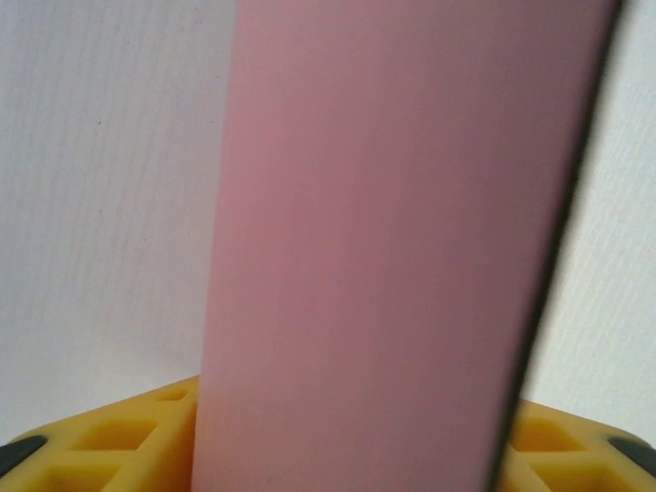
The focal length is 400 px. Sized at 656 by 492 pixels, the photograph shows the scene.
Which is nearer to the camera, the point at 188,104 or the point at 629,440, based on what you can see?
the point at 629,440

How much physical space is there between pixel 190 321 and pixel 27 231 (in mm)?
66

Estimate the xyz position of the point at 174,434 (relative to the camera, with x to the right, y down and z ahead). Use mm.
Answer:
(-24, 30, 65)

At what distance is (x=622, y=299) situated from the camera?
7.16 inches

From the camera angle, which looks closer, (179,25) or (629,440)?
(629,440)

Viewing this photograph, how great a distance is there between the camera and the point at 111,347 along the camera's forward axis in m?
0.155

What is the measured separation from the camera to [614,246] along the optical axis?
176 millimetres

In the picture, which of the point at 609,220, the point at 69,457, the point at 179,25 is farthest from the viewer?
the point at 609,220

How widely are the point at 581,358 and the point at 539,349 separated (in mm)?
23

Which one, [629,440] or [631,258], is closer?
[629,440]

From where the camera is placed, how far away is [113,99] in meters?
0.140

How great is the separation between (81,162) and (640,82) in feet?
0.723

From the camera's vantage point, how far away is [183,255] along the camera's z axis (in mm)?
153

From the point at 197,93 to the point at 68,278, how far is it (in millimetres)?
83

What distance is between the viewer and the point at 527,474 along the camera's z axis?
5.5 centimetres

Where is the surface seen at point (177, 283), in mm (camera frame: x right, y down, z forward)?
(-56, 14, 154)

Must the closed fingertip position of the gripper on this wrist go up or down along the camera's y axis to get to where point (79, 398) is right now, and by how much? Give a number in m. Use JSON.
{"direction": "down", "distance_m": 0.026}

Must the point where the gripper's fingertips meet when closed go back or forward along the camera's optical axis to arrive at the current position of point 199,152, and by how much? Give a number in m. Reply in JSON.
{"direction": "forward", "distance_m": 0.054}

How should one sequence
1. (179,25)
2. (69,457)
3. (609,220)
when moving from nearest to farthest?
(69,457)
(179,25)
(609,220)

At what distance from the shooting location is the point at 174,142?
145 millimetres

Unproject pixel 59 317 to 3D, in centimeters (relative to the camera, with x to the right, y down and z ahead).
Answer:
(-10.0, 2.7, 15.1)

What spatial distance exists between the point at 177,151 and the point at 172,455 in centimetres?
11.1

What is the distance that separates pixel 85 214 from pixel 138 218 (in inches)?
0.73

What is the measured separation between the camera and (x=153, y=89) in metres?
0.141

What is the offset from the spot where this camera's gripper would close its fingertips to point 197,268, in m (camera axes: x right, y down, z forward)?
(-0.051, -0.026, 0.061)

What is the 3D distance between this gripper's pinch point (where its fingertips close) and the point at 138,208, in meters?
0.101

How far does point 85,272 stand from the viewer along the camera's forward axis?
149mm
